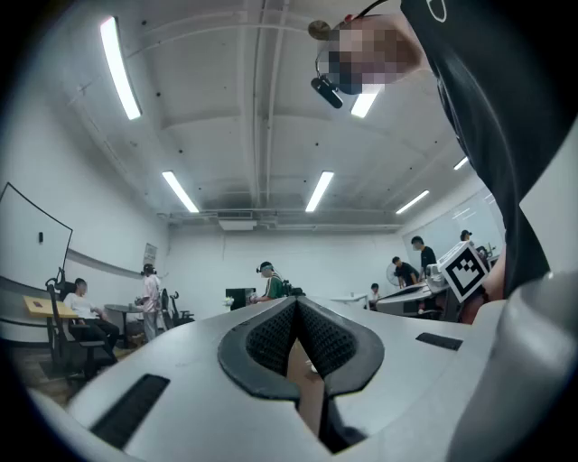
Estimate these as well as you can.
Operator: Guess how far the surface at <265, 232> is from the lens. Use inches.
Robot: around 161.5 inches
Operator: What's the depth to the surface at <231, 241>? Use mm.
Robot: around 3795 millimetres
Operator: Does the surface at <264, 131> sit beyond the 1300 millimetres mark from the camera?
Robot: yes
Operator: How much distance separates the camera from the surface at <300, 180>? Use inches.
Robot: around 135.0 inches
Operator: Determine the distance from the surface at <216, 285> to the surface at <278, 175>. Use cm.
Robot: around 328.2 centimetres
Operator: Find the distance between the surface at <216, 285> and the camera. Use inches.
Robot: around 126.3 inches
